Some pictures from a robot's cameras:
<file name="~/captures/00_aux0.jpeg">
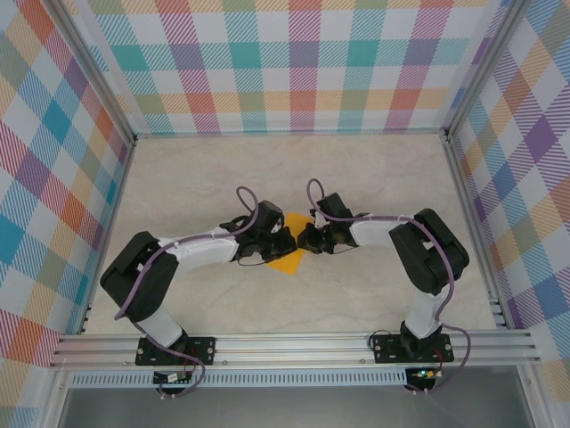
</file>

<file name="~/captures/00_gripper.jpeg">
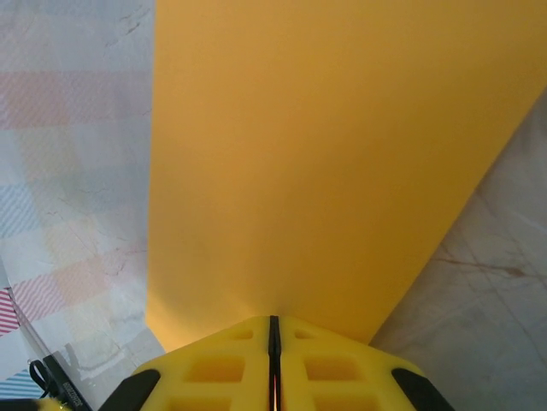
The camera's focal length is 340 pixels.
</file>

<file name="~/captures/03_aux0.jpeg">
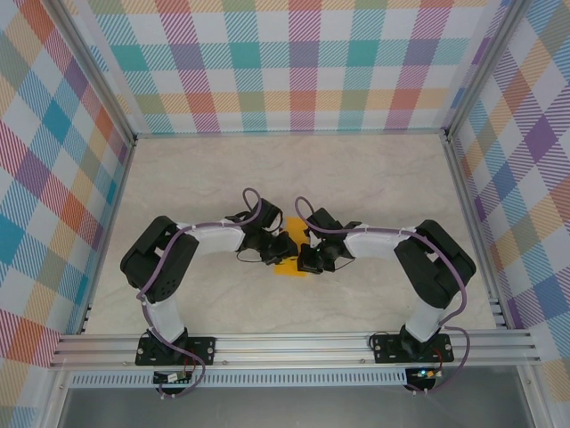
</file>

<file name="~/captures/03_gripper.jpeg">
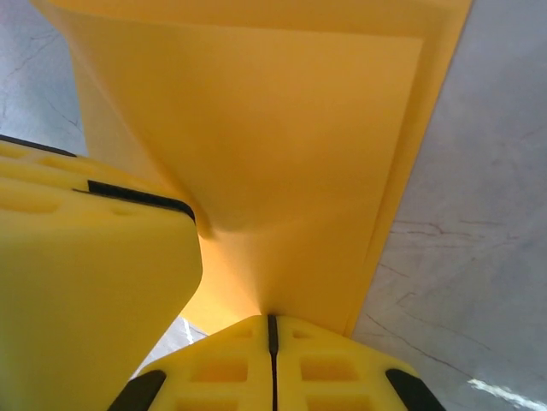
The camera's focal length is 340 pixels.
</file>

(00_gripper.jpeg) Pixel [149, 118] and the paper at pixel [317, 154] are 7.3 centimeters apart.
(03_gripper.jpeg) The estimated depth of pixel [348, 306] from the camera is 7.5 centimeters.
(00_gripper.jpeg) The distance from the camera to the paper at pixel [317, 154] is 7.6 centimeters.
